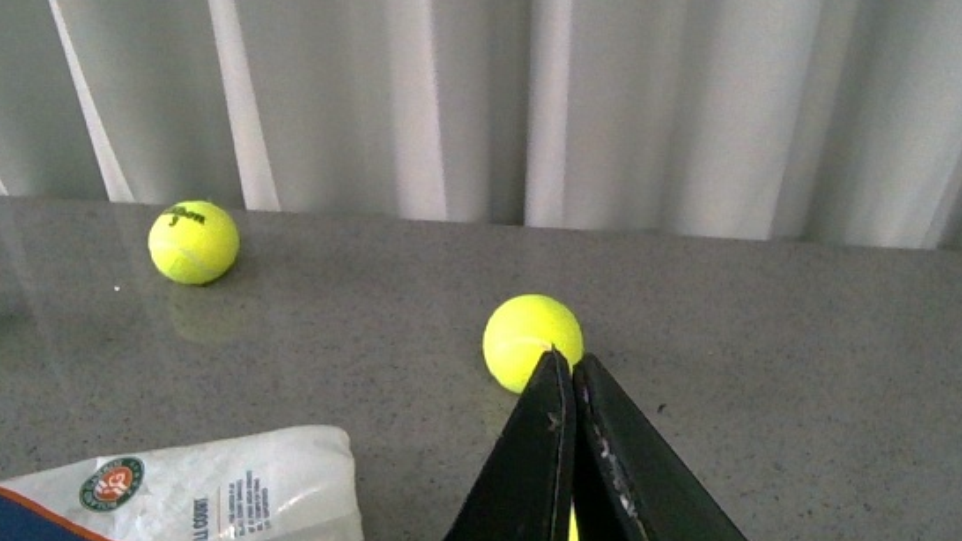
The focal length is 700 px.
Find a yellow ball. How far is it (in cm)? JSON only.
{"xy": [191, 242], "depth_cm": 55.4}
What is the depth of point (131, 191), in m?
0.690
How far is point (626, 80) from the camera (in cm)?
61.0
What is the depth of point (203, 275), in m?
0.571
